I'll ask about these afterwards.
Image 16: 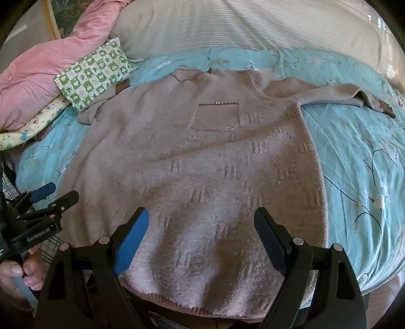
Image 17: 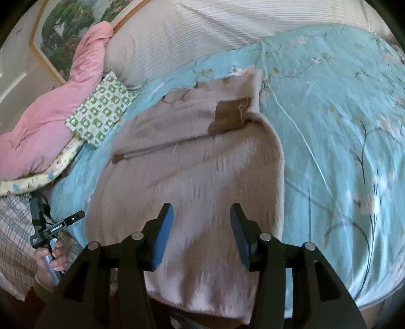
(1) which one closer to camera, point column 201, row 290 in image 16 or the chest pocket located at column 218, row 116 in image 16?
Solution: That's point column 201, row 290 in image 16.
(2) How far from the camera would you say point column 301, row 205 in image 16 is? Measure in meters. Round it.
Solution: Roughly 0.12 meters.
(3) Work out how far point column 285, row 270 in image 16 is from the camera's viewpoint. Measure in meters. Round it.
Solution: Roughly 0.05 meters from the viewpoint.
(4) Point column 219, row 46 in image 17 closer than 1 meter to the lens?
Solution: yes
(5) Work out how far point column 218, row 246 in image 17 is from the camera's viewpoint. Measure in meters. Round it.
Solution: Point column 218, row 246 in image 17 sits about 0.15 meters away.
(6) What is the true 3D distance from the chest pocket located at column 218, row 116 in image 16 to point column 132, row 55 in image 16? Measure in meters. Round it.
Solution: 0.69 meters or so.
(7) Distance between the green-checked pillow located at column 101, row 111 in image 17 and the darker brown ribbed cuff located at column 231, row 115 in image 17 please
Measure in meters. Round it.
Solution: About 0.63 meters.
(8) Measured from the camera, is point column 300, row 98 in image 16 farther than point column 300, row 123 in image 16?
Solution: yes
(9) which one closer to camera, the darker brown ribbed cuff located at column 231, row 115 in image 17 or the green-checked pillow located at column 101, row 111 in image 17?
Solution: The darker brown ribbed cuff is closer to the camera.
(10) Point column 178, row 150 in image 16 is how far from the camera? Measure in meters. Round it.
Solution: Estimated at 0.20 meters.
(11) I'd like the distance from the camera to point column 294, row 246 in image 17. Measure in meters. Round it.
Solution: About 0.07 meters from the camera.
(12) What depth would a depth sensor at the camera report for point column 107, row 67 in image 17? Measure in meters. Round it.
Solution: I'd say 0.59 meters.
